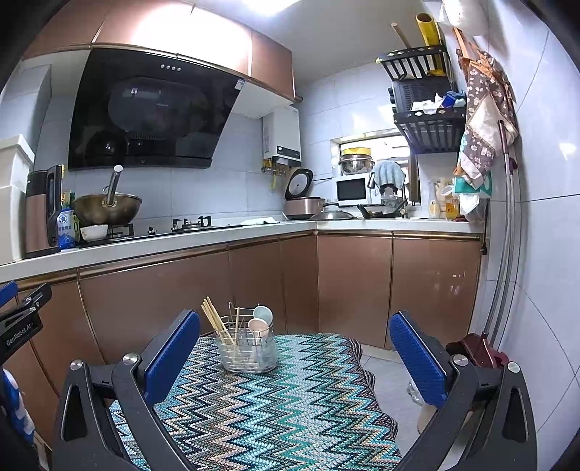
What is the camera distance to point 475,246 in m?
0.756

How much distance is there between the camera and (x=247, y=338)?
0.475m

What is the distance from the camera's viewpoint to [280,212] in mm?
1852

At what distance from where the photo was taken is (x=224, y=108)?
1027mm

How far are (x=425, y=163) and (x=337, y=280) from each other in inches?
40.20

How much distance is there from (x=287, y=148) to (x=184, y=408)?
1752 millimetres

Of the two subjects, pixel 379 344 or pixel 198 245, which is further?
pixel 379 344

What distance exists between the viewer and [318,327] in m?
1.371

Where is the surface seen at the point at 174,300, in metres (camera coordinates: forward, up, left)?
(0.659, -0.181, 0.404)

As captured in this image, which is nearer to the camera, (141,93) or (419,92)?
(141,93)

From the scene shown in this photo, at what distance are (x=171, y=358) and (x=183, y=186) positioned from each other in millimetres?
1332

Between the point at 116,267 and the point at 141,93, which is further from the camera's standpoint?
the point at 141,93

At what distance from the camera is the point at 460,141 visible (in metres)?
0.940

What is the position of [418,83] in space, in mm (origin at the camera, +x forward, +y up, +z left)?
(853, 907, -688)

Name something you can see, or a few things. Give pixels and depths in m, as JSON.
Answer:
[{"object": "chopsticks", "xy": [214, 321], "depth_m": 0.495}, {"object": "zigzag-patterned tabletop", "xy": [276, 409], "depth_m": 0.363}]

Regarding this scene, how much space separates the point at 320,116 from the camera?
5.727 ft

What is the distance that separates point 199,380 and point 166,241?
42.7 centimetres

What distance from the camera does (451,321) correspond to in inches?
33.44
